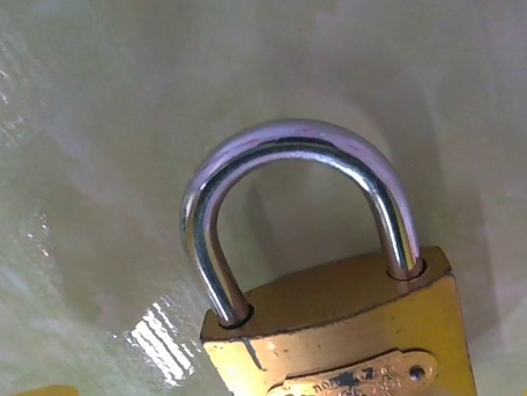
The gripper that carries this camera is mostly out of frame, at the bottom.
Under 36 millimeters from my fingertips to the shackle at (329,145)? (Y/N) N
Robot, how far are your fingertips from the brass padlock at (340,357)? 18 millimeters
